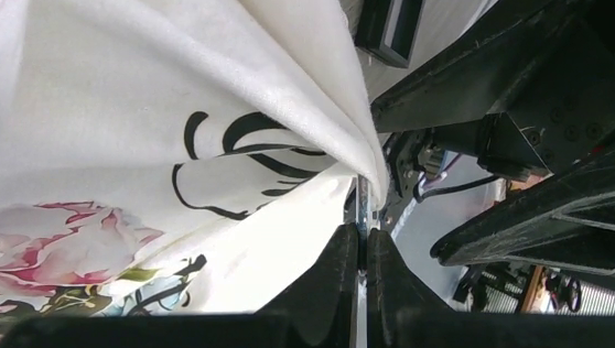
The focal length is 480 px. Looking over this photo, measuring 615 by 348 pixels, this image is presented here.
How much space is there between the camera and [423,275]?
2.254 feet

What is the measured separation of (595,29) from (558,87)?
26 millimetres

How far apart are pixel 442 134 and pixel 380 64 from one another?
149 millimetres

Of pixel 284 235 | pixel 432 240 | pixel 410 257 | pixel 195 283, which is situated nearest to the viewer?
pixel 195 283

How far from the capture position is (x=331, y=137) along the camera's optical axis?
0.427 feet

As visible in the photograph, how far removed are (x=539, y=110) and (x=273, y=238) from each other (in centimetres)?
20.8

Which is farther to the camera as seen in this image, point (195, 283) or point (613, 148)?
point (195, 283)

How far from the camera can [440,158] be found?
0.582m

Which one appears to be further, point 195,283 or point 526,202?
point 195,283

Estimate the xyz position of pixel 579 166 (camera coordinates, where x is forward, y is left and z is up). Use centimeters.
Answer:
(12.9, -7.9, 0.2)

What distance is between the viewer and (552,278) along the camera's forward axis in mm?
3112

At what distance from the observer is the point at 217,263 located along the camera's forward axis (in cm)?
30.0

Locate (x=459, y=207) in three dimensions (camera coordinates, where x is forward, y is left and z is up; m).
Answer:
(0.748, -0.246, -0.055)

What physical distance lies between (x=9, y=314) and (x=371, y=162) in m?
0.143

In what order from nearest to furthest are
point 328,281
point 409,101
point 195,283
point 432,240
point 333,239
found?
point 328,281 < point 333,239 < point 409,101 < point 195,283 < point 432,240

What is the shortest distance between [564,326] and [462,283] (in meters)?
0.917

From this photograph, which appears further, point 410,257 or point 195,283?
point 410,257

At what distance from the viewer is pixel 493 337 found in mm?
31

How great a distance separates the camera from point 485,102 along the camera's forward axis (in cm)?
18.3

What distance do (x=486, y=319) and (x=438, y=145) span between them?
530 millimetres

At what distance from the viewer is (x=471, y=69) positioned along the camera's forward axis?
0.161m

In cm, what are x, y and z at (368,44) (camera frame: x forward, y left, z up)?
(36.9, -4.8, 10.1)

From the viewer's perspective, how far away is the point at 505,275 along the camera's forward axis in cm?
366.0
